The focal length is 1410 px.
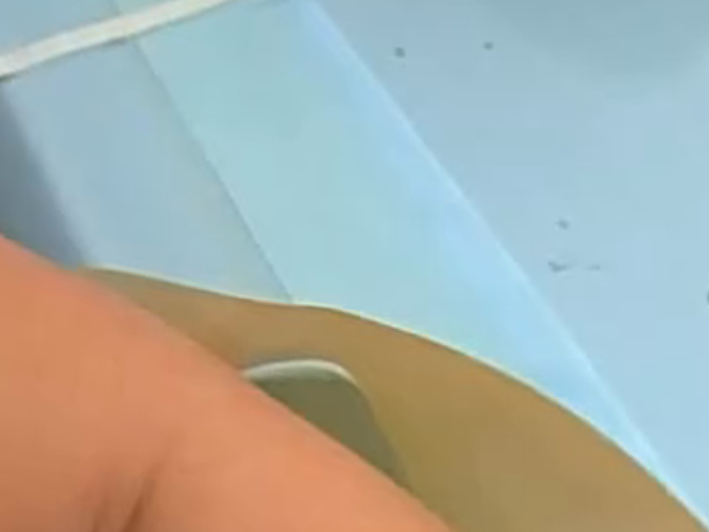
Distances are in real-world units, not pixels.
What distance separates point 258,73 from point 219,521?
0.636 ft

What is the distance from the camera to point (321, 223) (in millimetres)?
393

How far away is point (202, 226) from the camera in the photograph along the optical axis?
0.403m

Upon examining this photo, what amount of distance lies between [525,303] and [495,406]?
3.39 inches

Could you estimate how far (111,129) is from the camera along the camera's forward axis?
0.419 metres

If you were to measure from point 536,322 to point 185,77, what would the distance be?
0.129 metres

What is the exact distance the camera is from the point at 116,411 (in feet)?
0.866

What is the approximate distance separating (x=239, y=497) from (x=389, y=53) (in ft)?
0.668

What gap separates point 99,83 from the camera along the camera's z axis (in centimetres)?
42.8

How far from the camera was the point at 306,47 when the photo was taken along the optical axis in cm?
42.9

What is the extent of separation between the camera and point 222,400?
0.909 feet

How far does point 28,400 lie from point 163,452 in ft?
0.085

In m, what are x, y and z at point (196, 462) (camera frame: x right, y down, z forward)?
(-0.029, 0.036, 0.265)

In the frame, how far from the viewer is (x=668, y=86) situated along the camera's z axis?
42.1 centimetres

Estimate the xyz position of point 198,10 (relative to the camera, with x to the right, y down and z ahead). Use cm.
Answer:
(-4.9, -8.1, 44.6)

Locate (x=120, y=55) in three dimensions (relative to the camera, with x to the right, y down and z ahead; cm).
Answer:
(-7.2, -6.5, 43.3)

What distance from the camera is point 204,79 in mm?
423
